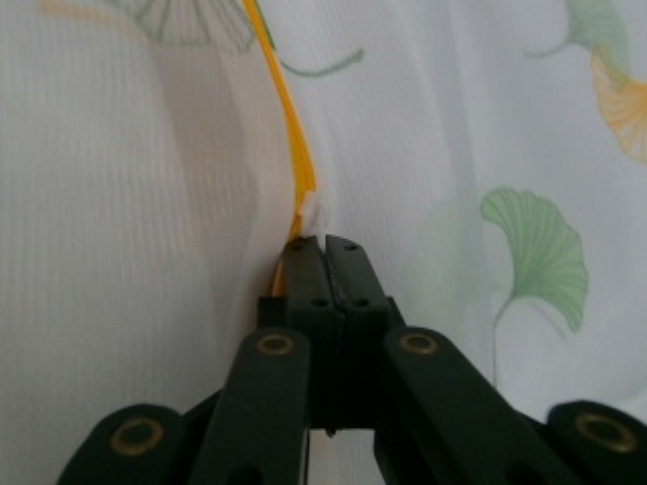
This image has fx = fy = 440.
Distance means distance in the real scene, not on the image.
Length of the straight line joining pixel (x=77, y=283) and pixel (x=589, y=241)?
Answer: approximately 0.163 metres
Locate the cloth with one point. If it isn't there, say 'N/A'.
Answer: (x=59, y=203)
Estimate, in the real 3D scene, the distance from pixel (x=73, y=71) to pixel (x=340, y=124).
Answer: approximately 0.072 metres
